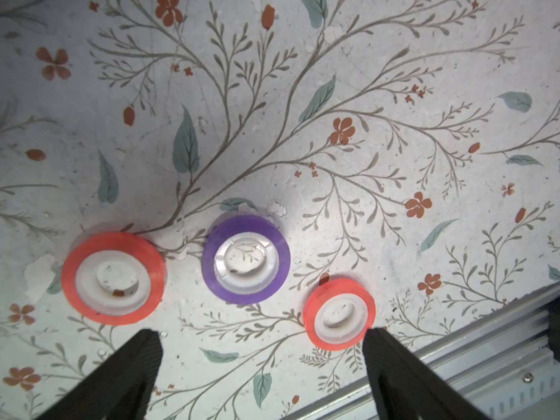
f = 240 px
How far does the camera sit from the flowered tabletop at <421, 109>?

5.6 inches

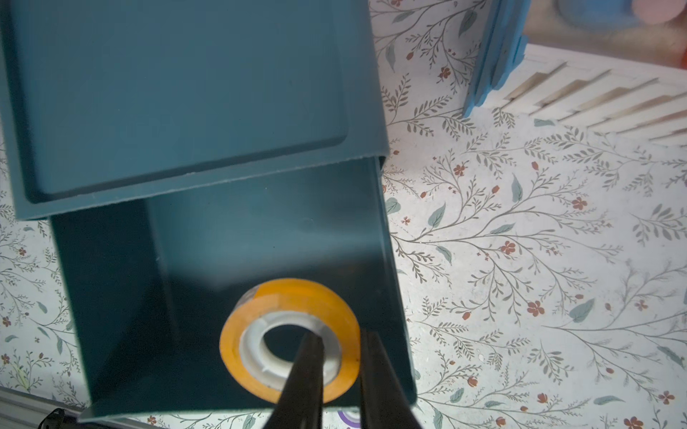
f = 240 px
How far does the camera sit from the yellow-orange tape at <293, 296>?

3.5 inches

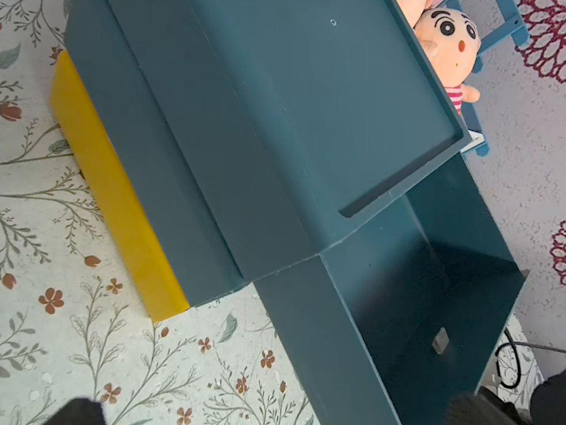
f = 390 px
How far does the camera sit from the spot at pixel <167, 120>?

8.4 inches

